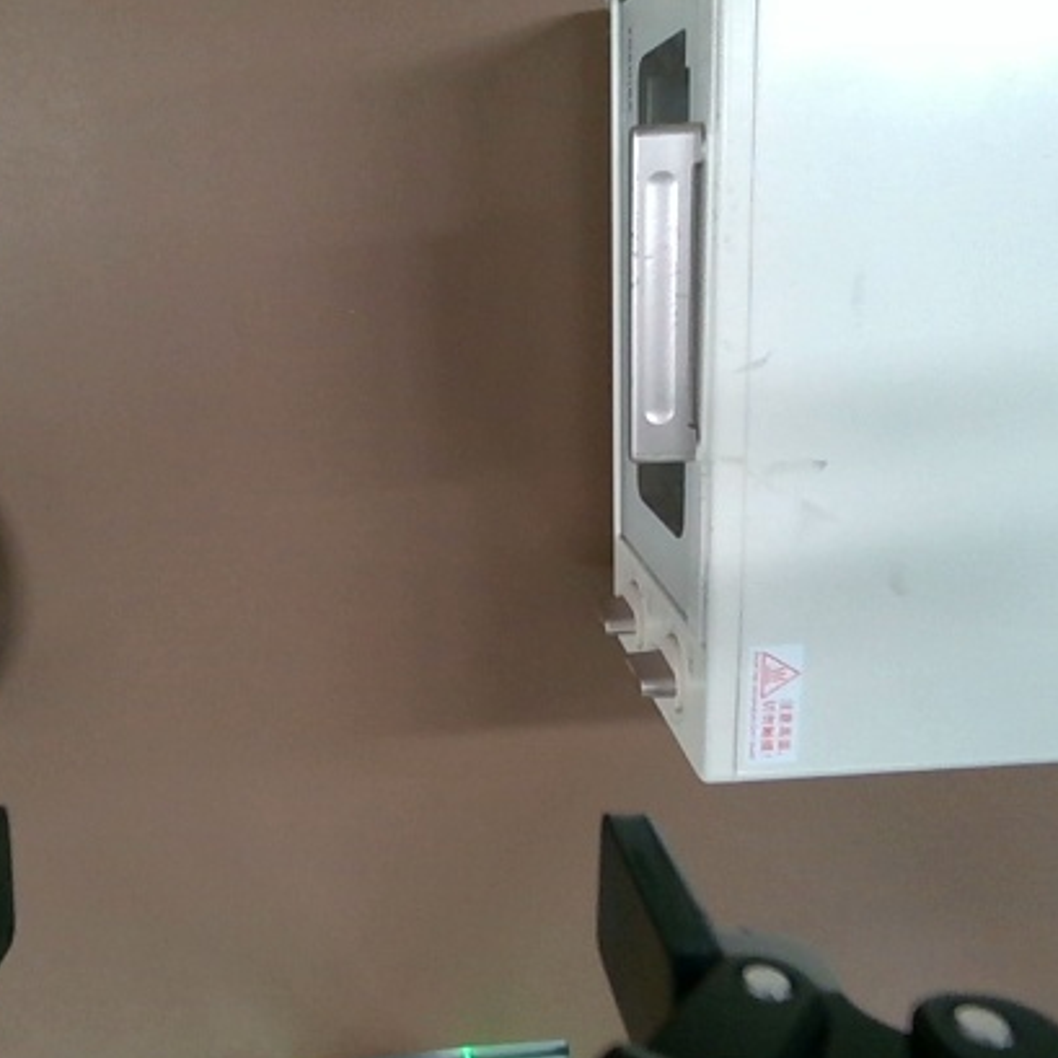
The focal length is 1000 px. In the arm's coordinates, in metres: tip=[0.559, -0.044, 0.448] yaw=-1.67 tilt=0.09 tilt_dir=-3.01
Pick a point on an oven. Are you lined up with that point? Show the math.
Oven: at (945, 314)
Spot straight below the gripper: (356, 398)
Error right in the image ≈ 0.231 m
Error up in the image ≈ 0.057 m
Image right, in the arm's axes = (cos(yaw), sin(yaw)) = (cos(-1.67), sin(-1.67)) = (-0.099, -0.995)
Image up, in the arm's axes = (-sin(yaw), cos(yaw)) = (0.995, -0.099)
Move = error right × image right + error up × image up = 0.231 × (-0.099, -0.995) + 0.057 × (0.995, -0.099) = (0.034, -0.235) m
Target = tip + move = (0.559, -0.044) + (0.034, -0.235) = (0.593, -0.279) m
Distance to move = √(0.034² + (-0.235)²) = 0.237 m
Lined up (within 0.02 m)? 0.237 ≥ 0.02, so no
